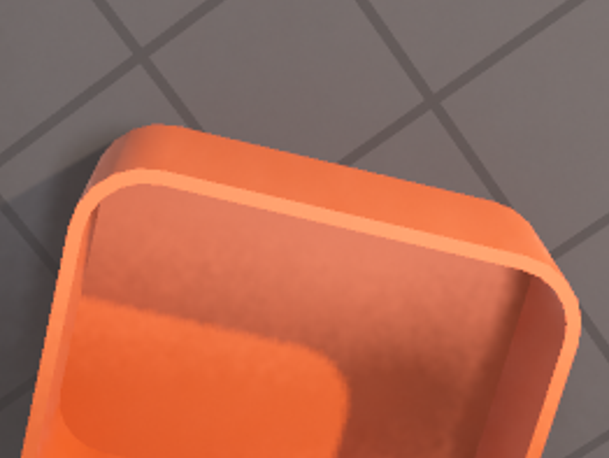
Input: What's the camera's distance to pixel (328, 345) in cm? Round it. Number only.
Output: 30
Input: What's the distance from my viewpoint to the tray at (296, 373) in cm? Round it. Number only.
Output: 30
Input: How far is pixel (36, 147) from where the picture was taken in cm? Round it. Number only.
Output: 29
Input: Say whether pixel (29, 59) is located less than 60 cm from the camera that shot this. Reply YES or NO.
Output: YES
Input: How far away does pixel (354, 321) sit from the point where this was shot in cm? Round it. Number only.
Output: 30
Input: Depth to pixel (310, 245), please. In cm, please. Round it. Number only.
Output: 29
Input: Based on this photo, what's the distance between the tray at (296, 373) and pixel (328, 345) in cm? Round it. Number only.
Output: 1
